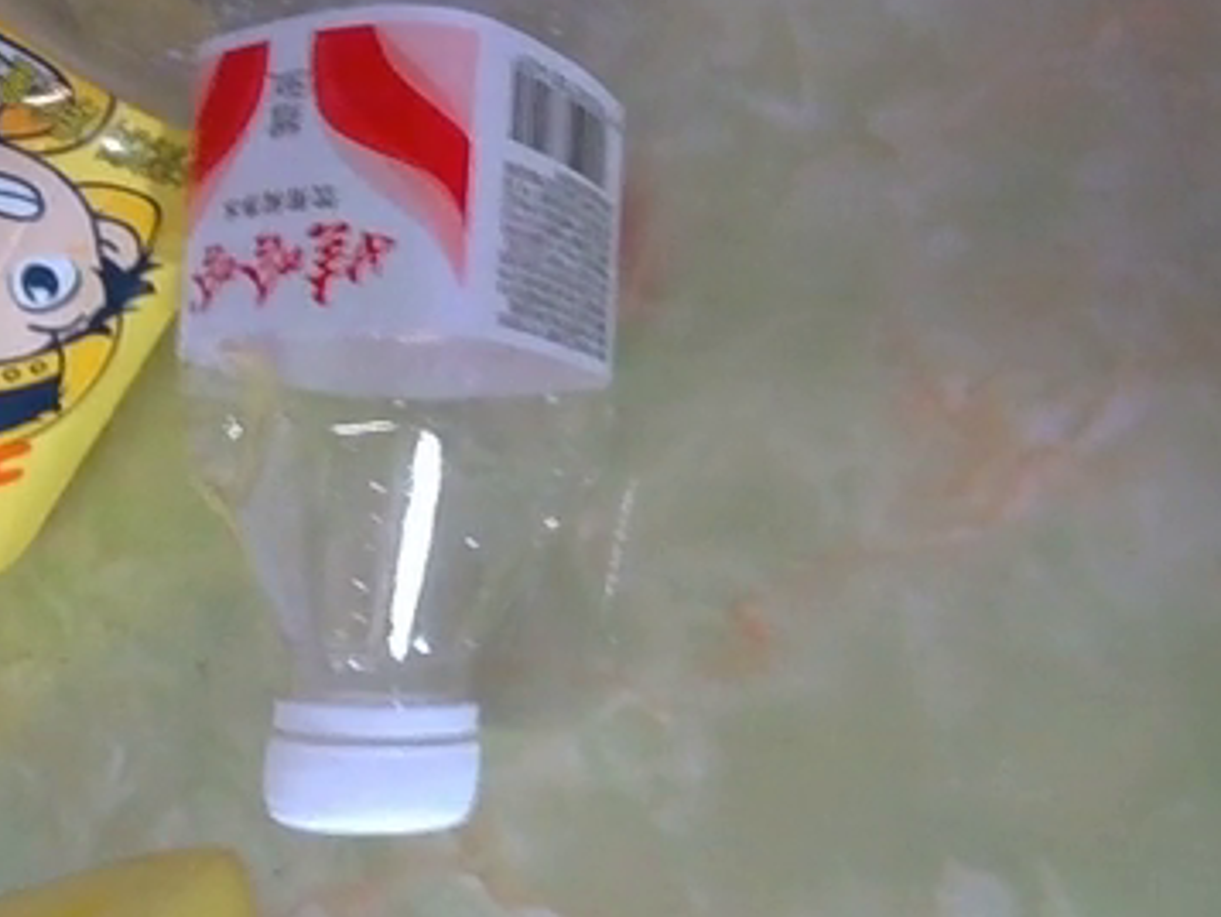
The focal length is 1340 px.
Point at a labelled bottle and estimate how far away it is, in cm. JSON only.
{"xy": [405, 220], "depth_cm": 18.8}
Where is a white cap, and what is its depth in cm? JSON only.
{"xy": [350, 768], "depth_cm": 19.4}
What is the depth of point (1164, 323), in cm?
20.2
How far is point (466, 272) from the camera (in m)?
0.190
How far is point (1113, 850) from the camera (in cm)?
19.2
